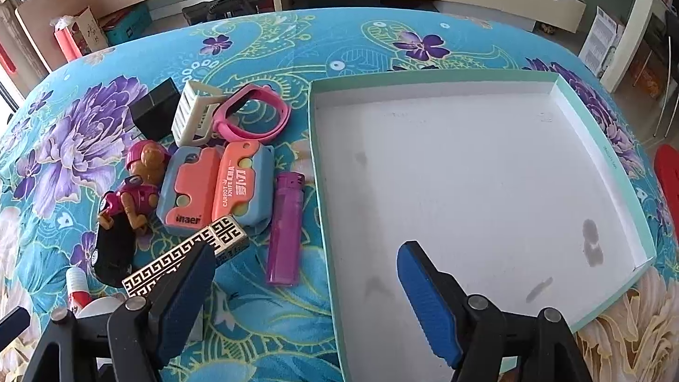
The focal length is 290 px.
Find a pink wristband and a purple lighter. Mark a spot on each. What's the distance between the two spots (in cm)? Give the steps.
Pink wristband: at (231, 132), depth ≈ 20.9 cm
Purple lighter: at (283, 262), depth ≈ 17.0 cm
Difference across the image ≈ 9.5 cm
Depth difference = 20.9 − 17.0 = 3.9 cm
Straight-line distance = √(difference across the image² + depth difference²) = √(9.5² + 3.9²) = 10.3 cm
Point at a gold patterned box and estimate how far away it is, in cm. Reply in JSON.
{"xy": [229, 239], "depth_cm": 15.3}
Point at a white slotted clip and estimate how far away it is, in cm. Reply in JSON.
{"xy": [192, 121], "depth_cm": 20.6}
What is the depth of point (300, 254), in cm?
18.0
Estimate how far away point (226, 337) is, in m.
0.15
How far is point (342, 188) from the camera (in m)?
0.20
